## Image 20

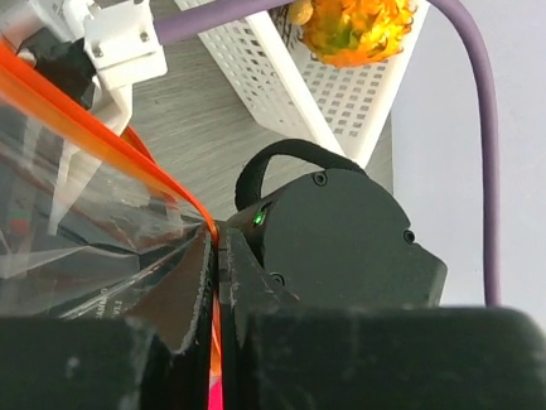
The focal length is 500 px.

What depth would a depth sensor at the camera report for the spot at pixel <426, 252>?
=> 16.3cm.
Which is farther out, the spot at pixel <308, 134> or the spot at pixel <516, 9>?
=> The spot at pixel <516, 9>.
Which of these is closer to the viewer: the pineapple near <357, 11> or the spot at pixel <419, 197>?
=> The pineapple near <357, 11>.
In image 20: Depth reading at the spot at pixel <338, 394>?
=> 3.2cm.
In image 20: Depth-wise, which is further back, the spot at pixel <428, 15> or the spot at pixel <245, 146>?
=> The spot at pixel <428, 15>.
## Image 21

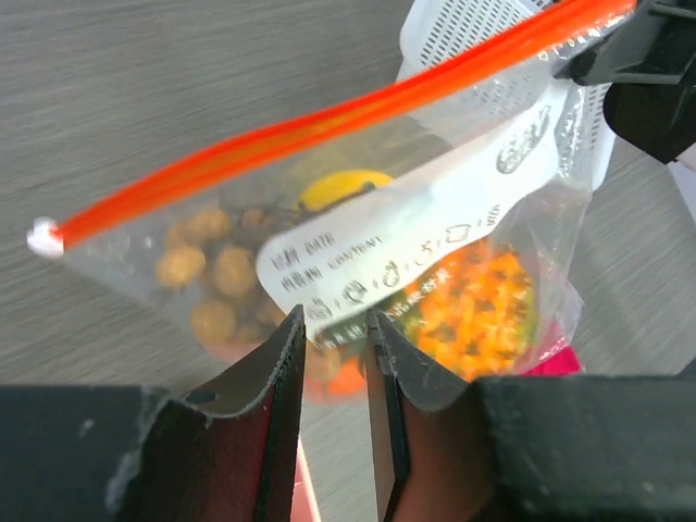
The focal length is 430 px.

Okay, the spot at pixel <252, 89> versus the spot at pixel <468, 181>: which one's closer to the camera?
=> The spot at pixel <468, 181>.
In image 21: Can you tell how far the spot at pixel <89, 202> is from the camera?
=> 35.6cm.
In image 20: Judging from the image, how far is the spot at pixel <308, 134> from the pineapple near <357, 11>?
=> 11.3cm.
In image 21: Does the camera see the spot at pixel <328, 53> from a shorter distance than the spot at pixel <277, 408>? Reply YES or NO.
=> NO.
